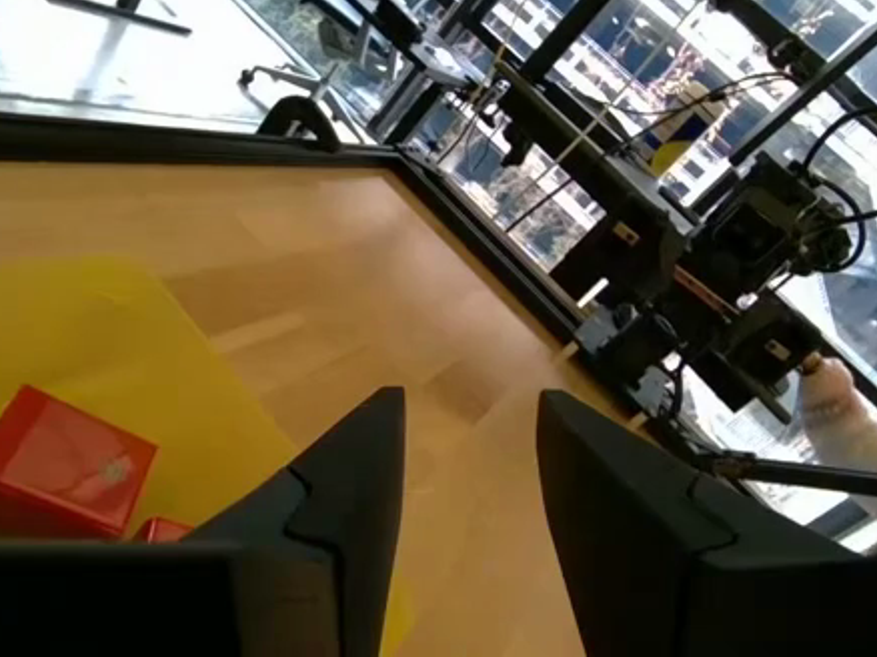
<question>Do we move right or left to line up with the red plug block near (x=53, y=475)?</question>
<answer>left</answer>
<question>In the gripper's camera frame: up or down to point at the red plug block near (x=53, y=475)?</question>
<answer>down</answer>
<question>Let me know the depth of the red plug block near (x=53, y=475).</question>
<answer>8.8 inches</answer>
